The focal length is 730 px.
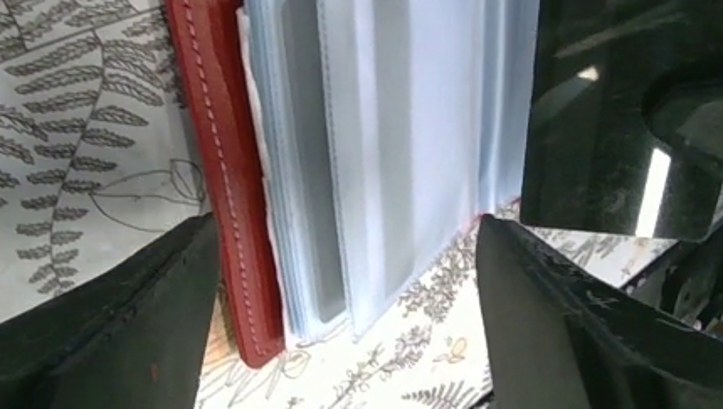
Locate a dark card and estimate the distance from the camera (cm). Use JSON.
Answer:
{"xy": [628, 78], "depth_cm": 18.7}

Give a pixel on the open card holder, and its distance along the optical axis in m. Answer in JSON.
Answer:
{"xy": [211, 118], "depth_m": 0.144}

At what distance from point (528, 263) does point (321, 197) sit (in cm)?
6.1

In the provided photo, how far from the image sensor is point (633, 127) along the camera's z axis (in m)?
0.194

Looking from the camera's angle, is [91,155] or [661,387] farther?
[91,155]

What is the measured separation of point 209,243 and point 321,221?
0.036 m

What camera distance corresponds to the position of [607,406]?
0.243 ft

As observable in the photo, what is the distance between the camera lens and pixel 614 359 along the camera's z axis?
7.8 centimetres

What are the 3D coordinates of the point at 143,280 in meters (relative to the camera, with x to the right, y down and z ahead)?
(-0.031, 0.011, 0.105)

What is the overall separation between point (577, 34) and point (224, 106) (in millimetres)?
95

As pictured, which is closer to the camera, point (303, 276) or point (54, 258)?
point (54, 258)

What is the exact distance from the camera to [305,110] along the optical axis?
0.149m

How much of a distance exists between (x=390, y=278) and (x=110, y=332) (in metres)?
0.107

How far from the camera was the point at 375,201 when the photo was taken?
0.557ft

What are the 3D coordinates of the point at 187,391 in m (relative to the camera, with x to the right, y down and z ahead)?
(-0.029, 0.031, 0.123)

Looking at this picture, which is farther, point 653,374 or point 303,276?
point 303,276

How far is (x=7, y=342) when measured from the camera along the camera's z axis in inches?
3.23

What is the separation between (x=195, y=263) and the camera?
0.411 feet

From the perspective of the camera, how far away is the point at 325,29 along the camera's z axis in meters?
0.140
